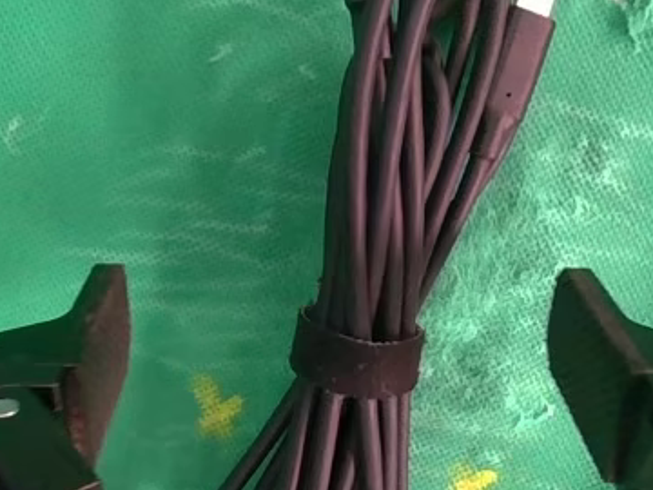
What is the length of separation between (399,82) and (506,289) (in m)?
0.079

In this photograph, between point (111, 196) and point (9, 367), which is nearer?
point (9, 367)

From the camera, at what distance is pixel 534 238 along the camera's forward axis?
0.217 m

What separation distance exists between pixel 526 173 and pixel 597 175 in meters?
0.019

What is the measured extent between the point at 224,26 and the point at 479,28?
2.62 inches

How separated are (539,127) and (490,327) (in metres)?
0.056

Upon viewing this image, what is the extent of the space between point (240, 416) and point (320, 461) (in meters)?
0.043

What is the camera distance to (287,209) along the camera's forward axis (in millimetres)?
215

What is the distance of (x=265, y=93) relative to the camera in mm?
209

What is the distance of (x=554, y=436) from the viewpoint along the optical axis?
0.745 feet

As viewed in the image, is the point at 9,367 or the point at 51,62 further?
the point at 51,62

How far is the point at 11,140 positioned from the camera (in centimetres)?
21.0

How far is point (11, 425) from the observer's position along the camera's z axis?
10.6cm

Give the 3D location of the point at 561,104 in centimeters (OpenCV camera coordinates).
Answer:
(6.2, -3.7, 21.1)

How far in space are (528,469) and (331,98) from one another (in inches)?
4.71

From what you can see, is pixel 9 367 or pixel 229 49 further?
pixel 229 49

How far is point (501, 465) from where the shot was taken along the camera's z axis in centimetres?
22.9

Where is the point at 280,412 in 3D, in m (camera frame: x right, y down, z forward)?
(-0.012, 0.043, 0.200)

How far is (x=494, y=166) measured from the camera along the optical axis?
0.197 metres

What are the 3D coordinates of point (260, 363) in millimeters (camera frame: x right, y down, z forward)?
(-19, 33, 222)

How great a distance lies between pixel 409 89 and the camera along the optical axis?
0.166 metres
